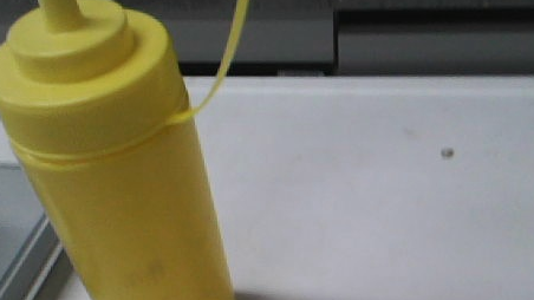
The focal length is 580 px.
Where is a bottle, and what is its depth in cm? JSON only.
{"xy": [84, 82], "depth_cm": 17.4}
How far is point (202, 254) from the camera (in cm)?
23.3
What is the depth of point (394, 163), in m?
0.386
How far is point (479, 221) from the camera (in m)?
0.341
